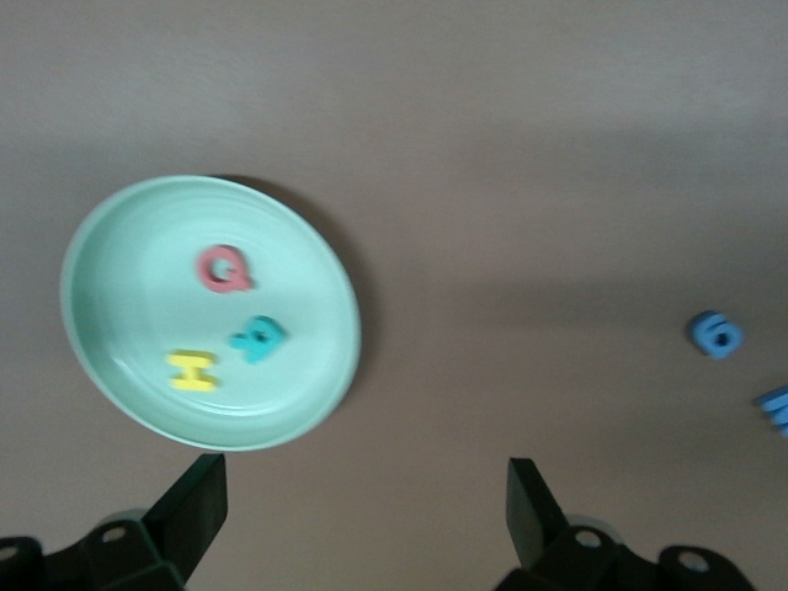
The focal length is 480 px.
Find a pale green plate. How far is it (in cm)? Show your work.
Location: (138, 304)
Edge pixels: (67, 255), (354, 370)
Size in the image = sqrt((354 - 67)^2 + (370 - 255)^2) = 309 px
Physical size: about 20.0 cm
Depth = focal length * physical size / size in the image = 480 * 20.0 / 309 = 31.1 cm
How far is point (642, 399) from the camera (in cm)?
35.7
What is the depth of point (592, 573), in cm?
9.4
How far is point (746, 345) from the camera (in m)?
0.339
